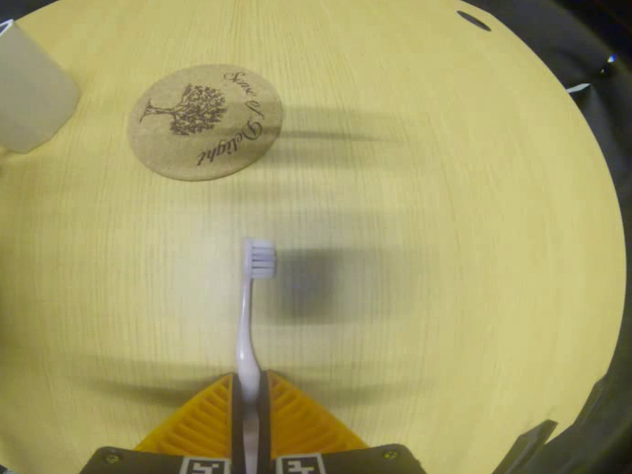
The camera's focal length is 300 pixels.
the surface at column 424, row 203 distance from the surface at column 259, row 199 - 3.5 inches
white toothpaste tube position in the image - not in frame
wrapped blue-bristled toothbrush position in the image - no wrapped blue-bristled toothbrush in view
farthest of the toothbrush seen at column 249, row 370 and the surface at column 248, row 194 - the surface at column 248, row 194
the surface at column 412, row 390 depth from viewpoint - 5.5 inches
